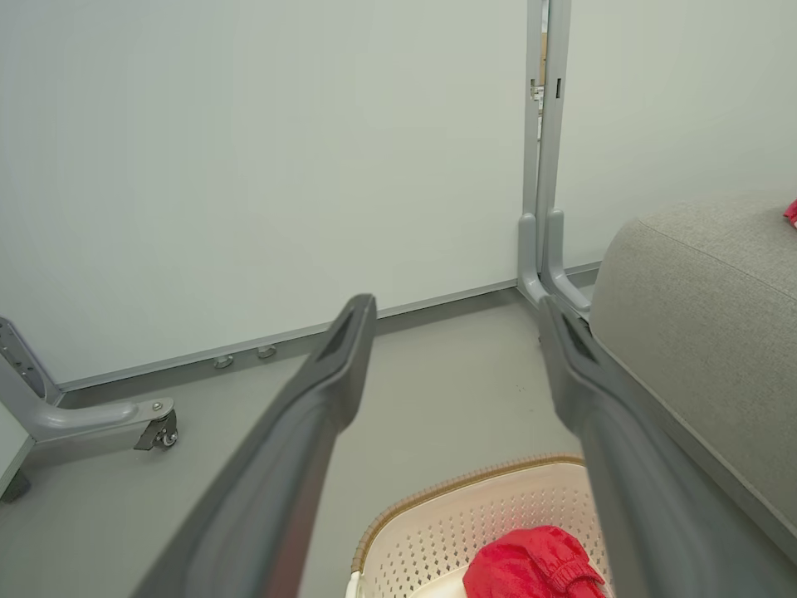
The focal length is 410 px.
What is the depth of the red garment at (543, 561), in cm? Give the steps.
True span ≈ 12.7 cm
Endpoints: (471, 561), (588, 561)
Apparent span = 588 - 471 = 117 px
Depth = focal length · true span / apparent span = 410 · 12.7 / 117 = 44.5 cm
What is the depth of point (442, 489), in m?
0.43
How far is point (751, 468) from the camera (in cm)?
44.2
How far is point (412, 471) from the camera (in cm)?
62.1
